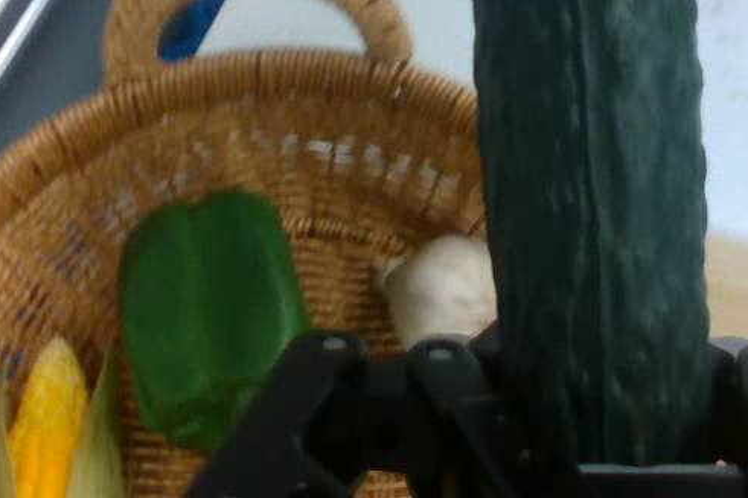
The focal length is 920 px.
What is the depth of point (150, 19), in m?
0.341
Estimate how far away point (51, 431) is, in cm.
32.5
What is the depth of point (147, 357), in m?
0.318
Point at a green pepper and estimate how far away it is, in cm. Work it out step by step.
Pixel: (212, 308)
Edge pixels: (124, 340), (304, 302)
Apparent span = sqrt((304 - 124)^2 + (340 - 302)^2) = 184 px
Actual span ≈ 6.4 cm
Distance = focal length * actual span / apparent span = 920 * 6.4 / 184 = 32.0 cm
